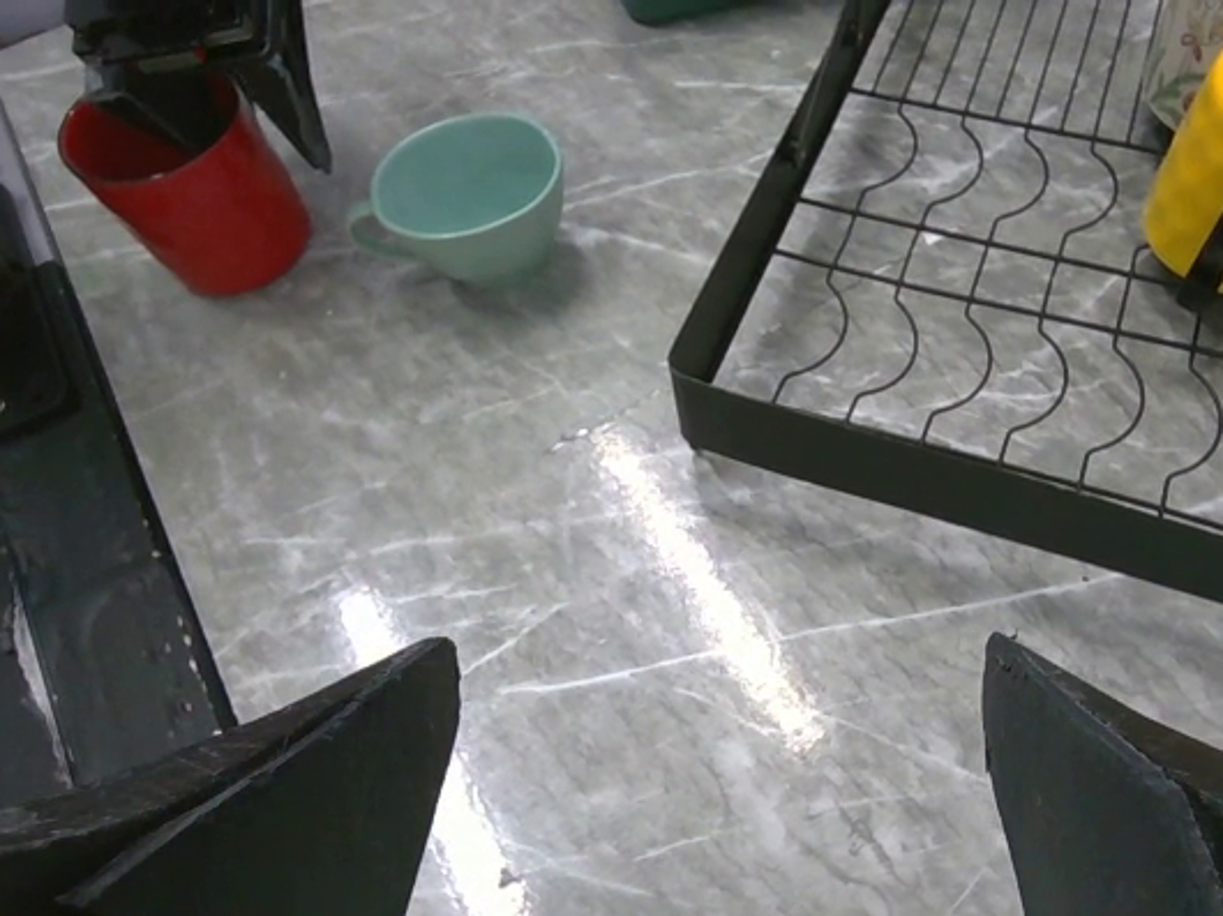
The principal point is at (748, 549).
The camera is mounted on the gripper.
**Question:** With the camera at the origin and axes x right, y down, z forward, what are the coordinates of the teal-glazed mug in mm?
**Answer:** [-153, -189, 488]

